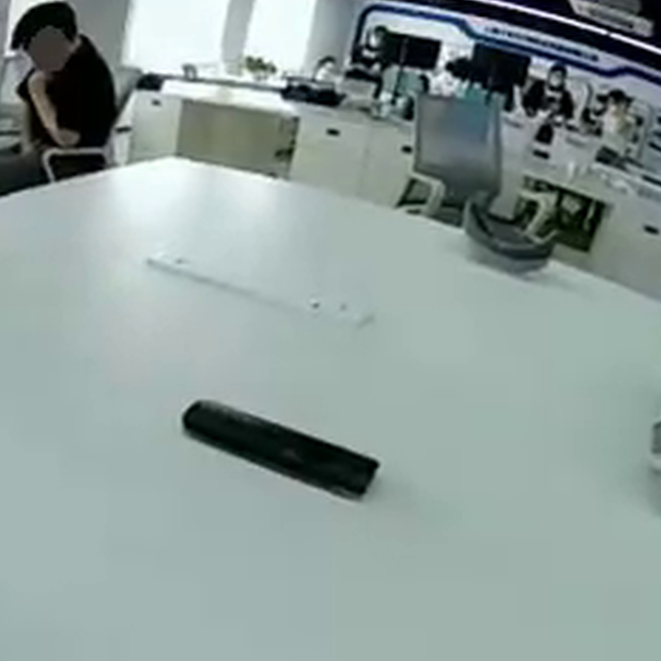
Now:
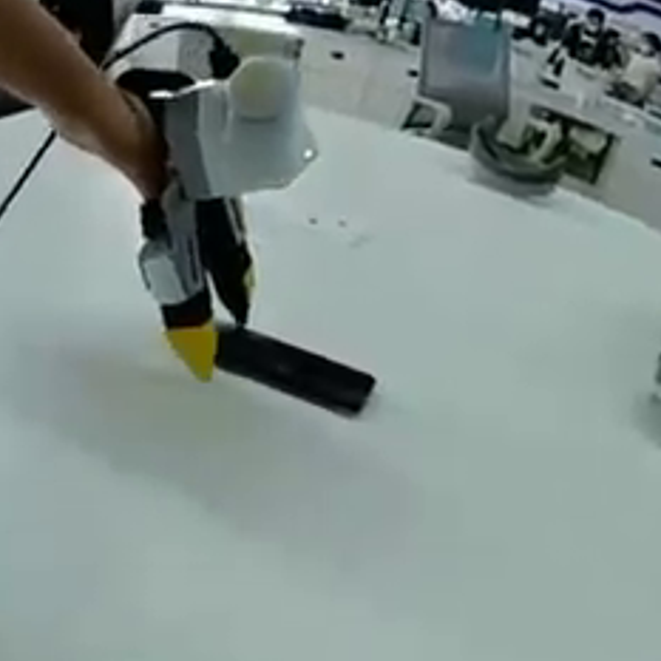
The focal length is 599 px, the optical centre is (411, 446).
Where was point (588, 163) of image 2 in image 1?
[580, 231]
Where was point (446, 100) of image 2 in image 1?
[440, 176]
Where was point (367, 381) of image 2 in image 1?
[371, 465]
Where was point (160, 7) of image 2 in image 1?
[160, 83]
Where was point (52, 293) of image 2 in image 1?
[64, 375]
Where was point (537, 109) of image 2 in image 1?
[529, 180]
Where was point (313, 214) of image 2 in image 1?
[315, 298]
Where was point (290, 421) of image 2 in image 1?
[299, 504]
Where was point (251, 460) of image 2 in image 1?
[262, 543]
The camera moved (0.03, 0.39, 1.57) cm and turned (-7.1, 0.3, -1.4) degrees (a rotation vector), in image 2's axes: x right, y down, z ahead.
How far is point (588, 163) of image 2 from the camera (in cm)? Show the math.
In image 1: (580, 231)
Lens distortion: too large to triangulate
Depth by eye ~ 230.8 cm
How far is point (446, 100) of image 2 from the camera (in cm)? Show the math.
In image 1: (440, 176)
Lens distortion: too large to triangulate
Depth by eye ~ 201.3 cm
